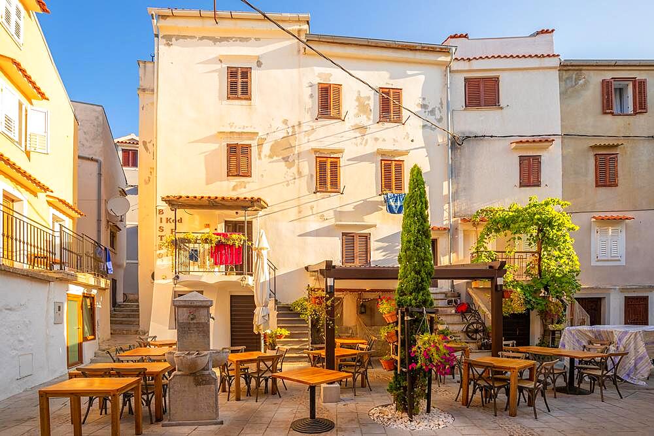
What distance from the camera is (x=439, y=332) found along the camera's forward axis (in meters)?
7.83

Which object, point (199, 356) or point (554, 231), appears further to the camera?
point (554, 231)

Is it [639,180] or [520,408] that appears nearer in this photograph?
[520,408]

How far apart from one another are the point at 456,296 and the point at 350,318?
12.2ft

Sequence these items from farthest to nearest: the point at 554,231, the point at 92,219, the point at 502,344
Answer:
the point at 92,219 → the point at 554,231 → the point at 502,344

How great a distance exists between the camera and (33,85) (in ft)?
37.9

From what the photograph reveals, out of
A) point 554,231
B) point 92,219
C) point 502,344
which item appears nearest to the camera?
point 502,344

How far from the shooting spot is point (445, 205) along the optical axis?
16.5 metres

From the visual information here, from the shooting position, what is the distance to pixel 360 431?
715 centimetres

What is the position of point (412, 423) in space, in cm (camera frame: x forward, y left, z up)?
(736, -135, -325)

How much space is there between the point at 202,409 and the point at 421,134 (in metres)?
12.2

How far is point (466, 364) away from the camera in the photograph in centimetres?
856

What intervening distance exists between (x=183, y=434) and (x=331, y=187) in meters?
10.3

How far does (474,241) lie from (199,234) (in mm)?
9457

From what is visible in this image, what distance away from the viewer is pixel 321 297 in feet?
41.5

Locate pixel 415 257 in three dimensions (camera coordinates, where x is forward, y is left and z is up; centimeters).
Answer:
(770, -146, -66)

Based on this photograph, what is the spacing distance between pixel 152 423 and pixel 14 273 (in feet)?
14.2

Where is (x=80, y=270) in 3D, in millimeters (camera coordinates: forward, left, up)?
(13914, 7360, -1560)

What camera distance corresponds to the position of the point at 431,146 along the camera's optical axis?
16.6 meters

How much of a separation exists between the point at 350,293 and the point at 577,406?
25.8ft

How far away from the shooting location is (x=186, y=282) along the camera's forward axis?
549 inches

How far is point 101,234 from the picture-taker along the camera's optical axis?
1762cm
